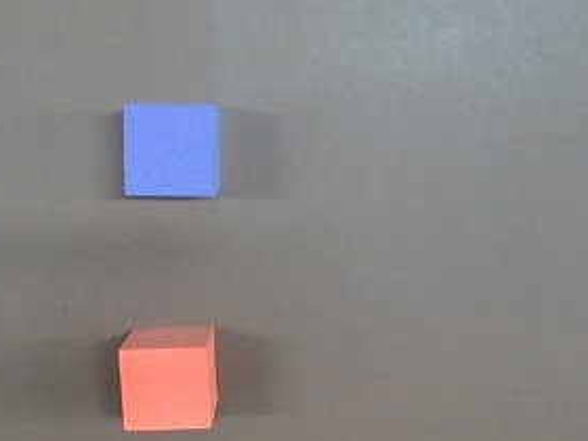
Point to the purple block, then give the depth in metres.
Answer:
(173,152), 0.537 metres

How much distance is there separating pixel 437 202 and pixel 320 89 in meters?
0.119

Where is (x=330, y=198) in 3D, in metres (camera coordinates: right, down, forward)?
(0.027, -0.015, 0.602)

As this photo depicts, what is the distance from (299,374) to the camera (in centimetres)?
62.0

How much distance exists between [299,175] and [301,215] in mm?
29

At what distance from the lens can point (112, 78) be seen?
0.589 metres

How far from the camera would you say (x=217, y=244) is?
606 millimetres

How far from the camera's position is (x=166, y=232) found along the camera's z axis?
1.983 ft

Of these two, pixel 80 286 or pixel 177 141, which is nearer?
pixel 177 141

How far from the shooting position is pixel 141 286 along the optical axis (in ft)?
2.000

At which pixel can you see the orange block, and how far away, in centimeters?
(169, 379), 55.8 centimeters

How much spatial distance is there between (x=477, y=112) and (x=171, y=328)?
276 mm

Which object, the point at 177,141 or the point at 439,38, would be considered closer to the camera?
the point at 177,141

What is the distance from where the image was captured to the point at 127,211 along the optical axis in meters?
0.602

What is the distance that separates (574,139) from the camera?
23.56 inches

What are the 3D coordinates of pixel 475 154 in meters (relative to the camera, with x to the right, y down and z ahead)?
(0.132, -0.047, 0.599)

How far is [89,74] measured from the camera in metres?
0.588

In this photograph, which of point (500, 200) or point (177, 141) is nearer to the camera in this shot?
point (177, 141)

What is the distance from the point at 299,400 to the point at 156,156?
22.2 centimetres
